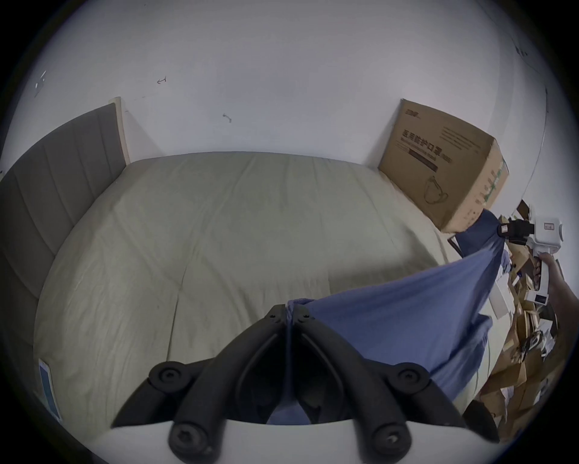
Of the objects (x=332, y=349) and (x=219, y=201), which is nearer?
(x=332, y=349)

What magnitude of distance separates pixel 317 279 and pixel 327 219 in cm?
19.6

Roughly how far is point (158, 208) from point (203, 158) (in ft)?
1.22

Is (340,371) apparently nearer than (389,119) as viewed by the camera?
Yes

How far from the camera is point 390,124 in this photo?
2.548ft

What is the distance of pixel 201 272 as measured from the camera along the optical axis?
286 millimetres

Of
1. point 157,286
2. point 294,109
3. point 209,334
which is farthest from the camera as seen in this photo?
point 294,109

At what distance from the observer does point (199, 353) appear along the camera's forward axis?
0.19 meters

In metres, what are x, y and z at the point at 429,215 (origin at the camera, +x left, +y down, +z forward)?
(-0.659, -0.081, 0.631)

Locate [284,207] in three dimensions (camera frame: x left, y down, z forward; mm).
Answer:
(15, -71, 467)

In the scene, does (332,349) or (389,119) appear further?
(389,119)

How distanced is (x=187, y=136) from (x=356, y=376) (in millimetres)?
963

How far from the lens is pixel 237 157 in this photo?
0.69 metres

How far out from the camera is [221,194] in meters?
0.47

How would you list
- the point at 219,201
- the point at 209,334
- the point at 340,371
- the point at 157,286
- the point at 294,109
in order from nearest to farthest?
the point at 340,371
the point at 209,334
the point at 157,286
the point at 219,201
the point at 294,109

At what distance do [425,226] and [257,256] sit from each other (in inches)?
25.85

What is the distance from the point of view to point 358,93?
64.1cm

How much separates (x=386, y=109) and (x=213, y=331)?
119.1cm

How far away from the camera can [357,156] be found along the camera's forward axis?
920 millimetres

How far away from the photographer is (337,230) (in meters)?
0.43

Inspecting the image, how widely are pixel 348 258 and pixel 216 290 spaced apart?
0.28 m

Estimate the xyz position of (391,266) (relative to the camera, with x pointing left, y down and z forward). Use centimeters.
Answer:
(-25.0, 8.4, 36.9)

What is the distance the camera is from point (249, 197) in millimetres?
478
